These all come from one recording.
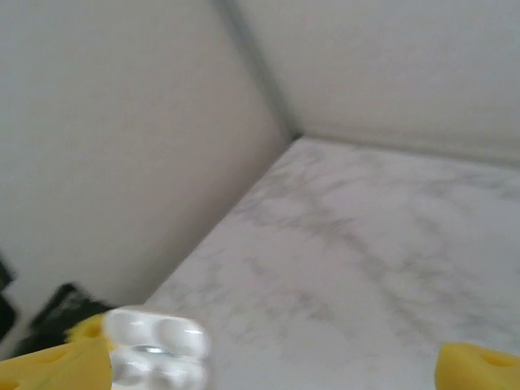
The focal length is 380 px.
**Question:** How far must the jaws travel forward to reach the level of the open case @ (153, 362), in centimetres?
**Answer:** 6.4 cm

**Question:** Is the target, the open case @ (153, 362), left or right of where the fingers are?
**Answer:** left

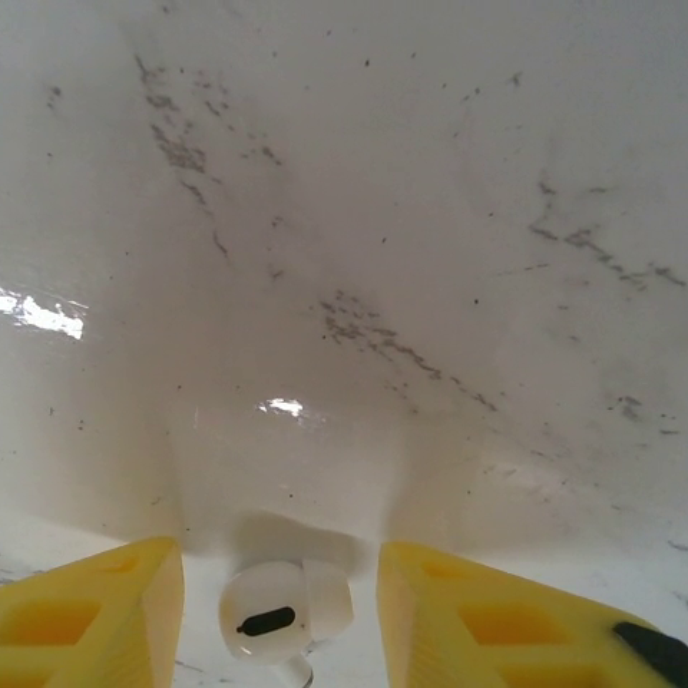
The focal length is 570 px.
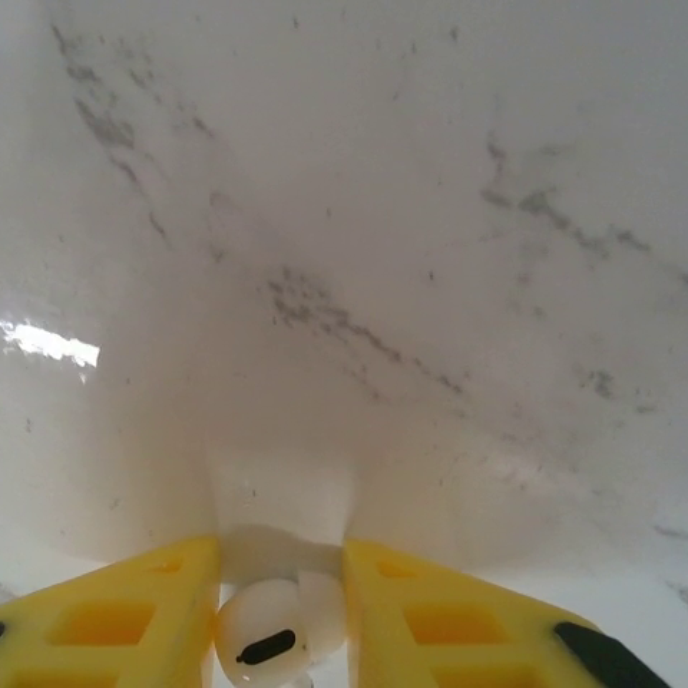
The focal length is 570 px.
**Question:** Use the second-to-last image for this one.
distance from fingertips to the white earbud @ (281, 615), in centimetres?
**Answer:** 0.9 cm

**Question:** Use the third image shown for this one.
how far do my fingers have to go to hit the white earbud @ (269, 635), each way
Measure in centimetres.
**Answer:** 0.2 cm left, 0.2 cm down, 1.2 cm back

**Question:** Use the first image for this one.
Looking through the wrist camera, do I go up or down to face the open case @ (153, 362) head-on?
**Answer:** down

